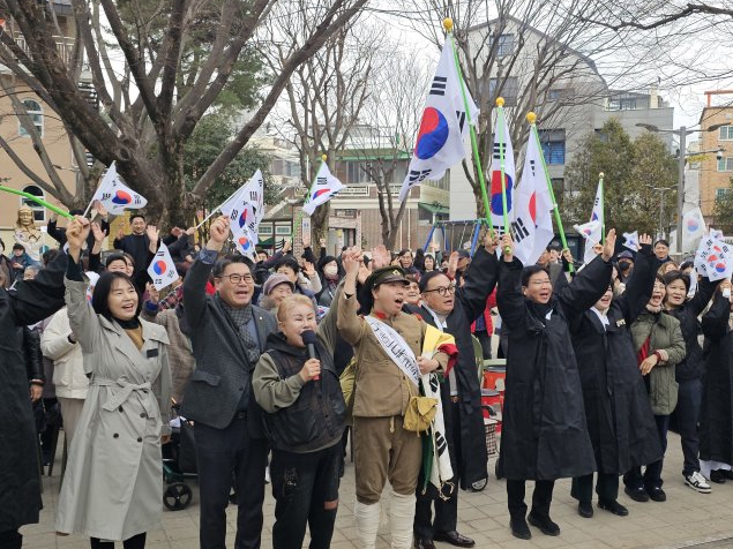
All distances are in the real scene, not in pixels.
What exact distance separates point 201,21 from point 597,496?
8.75m

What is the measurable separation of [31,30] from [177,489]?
5.26 m

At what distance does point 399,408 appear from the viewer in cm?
449

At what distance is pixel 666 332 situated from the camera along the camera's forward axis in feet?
20.5

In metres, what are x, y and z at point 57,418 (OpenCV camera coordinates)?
(-2.67, 1.24, 6.51)

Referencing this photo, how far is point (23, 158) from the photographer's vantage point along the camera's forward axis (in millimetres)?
28211

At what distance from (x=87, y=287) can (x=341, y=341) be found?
2306 millimetres

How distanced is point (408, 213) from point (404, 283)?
4263 cm

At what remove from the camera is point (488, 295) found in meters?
5.38

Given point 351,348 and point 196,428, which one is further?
point 351,348

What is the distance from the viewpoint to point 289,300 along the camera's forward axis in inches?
167

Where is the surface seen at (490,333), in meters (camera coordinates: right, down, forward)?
(1.61, 0.78, 9.62)

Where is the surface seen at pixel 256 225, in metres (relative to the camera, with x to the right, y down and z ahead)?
(-1.26, -0.56, 8.66)

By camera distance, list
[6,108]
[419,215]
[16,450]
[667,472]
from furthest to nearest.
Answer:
[419,215] > [6,108] > [667,472] > [16,450]

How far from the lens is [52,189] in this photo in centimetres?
1581

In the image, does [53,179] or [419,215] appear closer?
[53,179]

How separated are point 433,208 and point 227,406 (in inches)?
1715

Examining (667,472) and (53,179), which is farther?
(53,179)

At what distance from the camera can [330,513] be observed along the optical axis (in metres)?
4.40

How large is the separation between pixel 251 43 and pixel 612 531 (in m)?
13.7

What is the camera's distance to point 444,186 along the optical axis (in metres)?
49.7

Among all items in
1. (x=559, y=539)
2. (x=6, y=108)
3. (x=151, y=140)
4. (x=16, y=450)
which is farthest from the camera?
(x=6, y=108)

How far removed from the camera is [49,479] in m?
6.81
